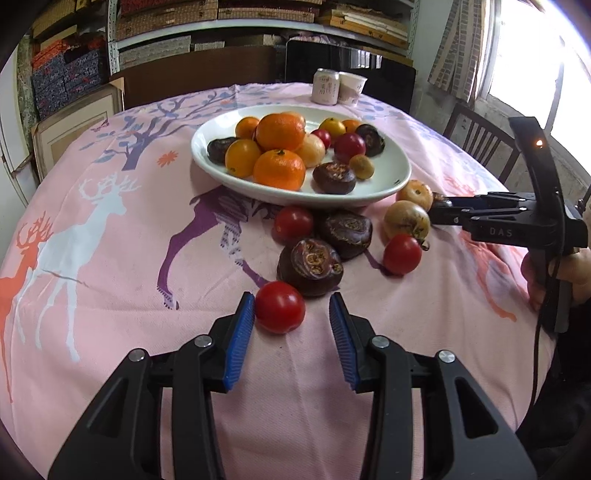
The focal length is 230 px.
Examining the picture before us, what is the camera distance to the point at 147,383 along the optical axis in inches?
2.11

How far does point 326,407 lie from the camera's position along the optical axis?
0.325ft

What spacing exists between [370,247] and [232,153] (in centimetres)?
14.7

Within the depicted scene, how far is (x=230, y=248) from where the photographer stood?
0.554 ft

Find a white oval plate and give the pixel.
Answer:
[395, 181]

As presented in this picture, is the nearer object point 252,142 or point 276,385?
point 276,385

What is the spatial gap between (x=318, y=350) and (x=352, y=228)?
9.0 centimetres

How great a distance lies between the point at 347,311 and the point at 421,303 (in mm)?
89

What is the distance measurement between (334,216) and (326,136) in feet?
0.448

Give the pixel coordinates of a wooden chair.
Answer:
(480, 144)

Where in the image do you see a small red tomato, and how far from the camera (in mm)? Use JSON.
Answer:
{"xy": [280, 307], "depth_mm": 116}

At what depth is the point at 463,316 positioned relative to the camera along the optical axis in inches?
5.39

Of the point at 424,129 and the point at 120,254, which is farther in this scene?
the point at 424,129

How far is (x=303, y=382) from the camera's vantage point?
10.9 centimetres

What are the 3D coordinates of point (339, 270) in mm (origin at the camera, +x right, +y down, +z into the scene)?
(30, 17, 144)

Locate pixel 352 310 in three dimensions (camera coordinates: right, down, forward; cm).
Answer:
(4.0, 4.4, 14.2)

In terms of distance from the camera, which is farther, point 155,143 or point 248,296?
point 155,143

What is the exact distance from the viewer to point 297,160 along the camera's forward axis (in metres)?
0.178

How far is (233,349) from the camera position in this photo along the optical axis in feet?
0.251

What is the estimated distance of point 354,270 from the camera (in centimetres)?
16.4
